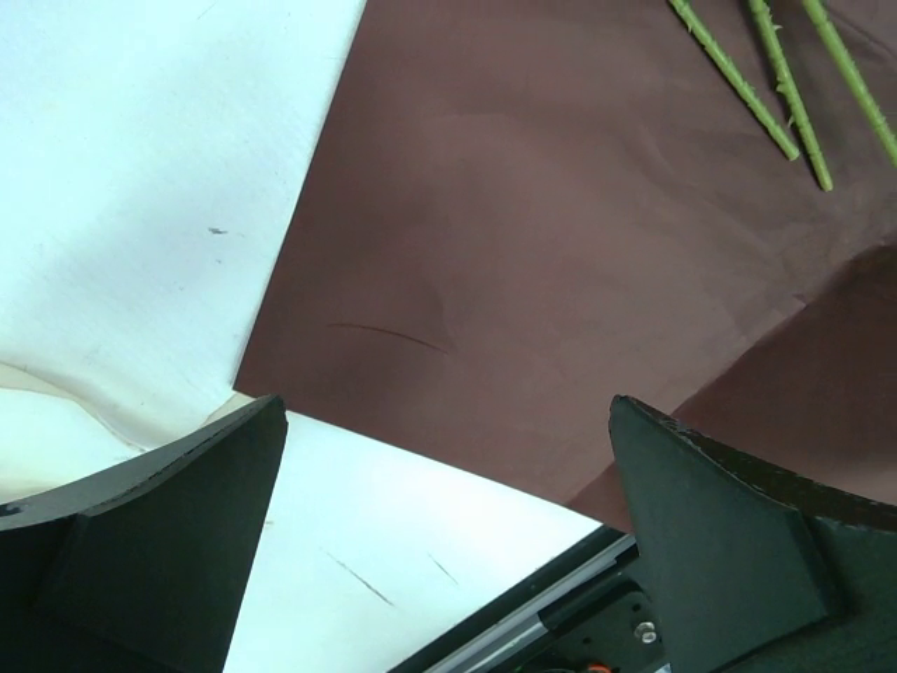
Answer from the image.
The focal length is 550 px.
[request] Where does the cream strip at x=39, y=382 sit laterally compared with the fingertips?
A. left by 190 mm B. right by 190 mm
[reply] A.
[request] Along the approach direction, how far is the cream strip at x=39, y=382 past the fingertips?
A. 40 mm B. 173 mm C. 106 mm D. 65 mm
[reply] D.
